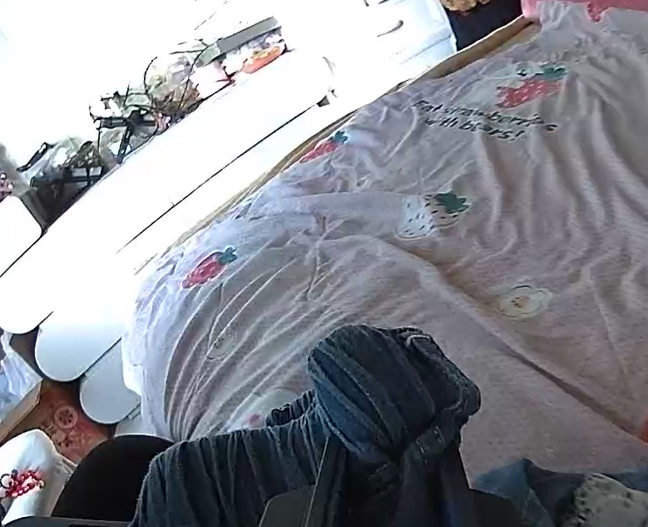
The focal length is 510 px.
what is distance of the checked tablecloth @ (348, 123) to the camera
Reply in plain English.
I don't see a checked tablecloth.
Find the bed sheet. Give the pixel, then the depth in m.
(645, 196), 0.32 metres
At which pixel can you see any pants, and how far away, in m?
(396, 396), 0.12 metres
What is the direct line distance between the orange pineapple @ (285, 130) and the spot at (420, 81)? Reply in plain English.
I can't answer that: there isn't an orange pineapple in the photo.
